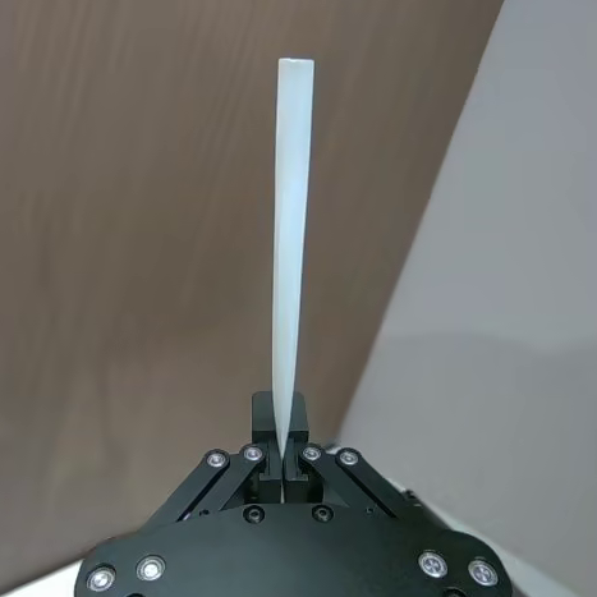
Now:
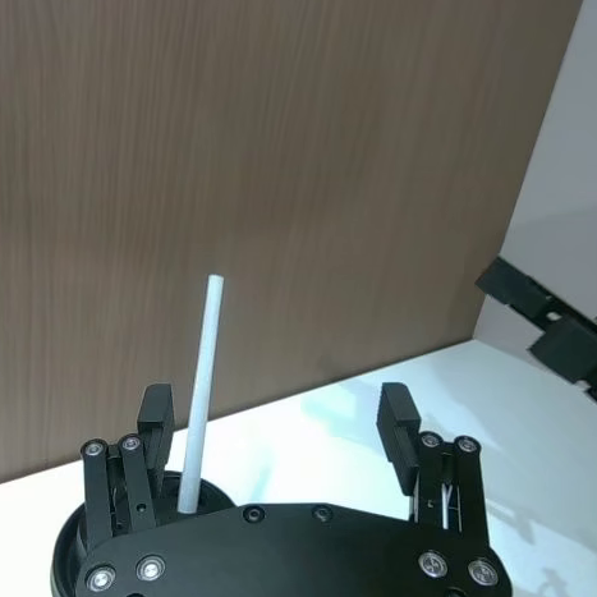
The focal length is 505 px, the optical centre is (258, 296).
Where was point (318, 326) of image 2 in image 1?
[184, 455]
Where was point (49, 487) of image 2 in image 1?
out of view
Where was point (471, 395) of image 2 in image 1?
hidden
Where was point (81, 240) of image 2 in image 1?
out of view
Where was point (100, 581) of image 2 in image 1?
on the gripper
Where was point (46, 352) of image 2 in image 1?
out of view
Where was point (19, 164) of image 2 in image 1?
out of view
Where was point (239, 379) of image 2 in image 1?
[87, 523]
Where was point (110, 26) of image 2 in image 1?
out of view
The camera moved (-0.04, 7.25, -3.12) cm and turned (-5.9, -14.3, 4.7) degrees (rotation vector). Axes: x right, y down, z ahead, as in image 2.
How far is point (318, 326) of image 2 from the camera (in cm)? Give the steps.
Match in image 1: (184, 455)
Lens distortion: small
With the camera's turn undone = (184, 455) rotated by (5.9, 14.3, -4.7) degrees = (322, 399)
Disparity in y = 399 - 326 = 73 px
Pixels from centre = 399 - 296 = 103 px
Depth = (focal length * move down - pixels from centre * move ahead) / disparity = (505 * 7.25 - 103 * (-3.12)) / 73 = (3661.25 - (-321.36)) / 73 = 3982.61 / 73 = 54.6 cm
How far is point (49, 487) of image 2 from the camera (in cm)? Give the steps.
Match in image 1: out of view, so can't triangulate
Depth: about 36.9 cm
